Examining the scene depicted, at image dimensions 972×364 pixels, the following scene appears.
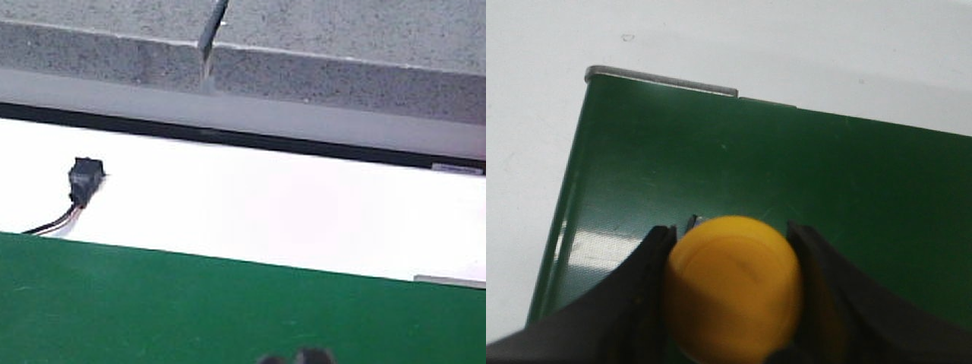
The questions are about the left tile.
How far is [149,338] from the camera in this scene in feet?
1.158

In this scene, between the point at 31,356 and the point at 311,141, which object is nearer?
the point at 31,356

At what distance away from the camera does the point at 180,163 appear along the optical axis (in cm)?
55.0

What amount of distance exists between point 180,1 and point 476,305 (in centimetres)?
31.3

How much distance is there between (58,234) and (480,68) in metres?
0.307

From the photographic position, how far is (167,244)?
0.491m

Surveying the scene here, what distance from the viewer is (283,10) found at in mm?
531

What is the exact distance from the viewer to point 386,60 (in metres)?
0.483

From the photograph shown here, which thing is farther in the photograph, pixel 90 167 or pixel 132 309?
pixel 90 167

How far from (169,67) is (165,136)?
75 mm

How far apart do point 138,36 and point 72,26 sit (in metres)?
0.048

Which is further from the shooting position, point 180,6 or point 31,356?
point 180,6

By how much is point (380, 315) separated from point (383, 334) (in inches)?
0.45

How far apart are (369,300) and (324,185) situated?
0.570 ft

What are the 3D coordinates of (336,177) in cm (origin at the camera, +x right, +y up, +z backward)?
(7.0, 0.3, -53.6)

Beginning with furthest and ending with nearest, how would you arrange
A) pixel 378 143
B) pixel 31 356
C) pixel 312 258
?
pixel 378 143 → pixel 312 258 → pixel 31 356

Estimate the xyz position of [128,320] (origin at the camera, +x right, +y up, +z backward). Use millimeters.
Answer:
(-57, -70, -361)

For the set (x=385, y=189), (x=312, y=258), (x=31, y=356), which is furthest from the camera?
(x=385, y=189)

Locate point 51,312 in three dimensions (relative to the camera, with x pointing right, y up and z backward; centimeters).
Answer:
(-9.6, -6.6, -36.5)

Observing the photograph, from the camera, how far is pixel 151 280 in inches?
14.91

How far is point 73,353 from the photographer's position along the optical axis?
0.348m

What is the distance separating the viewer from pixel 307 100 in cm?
51.1

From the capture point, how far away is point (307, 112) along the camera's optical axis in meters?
0.548
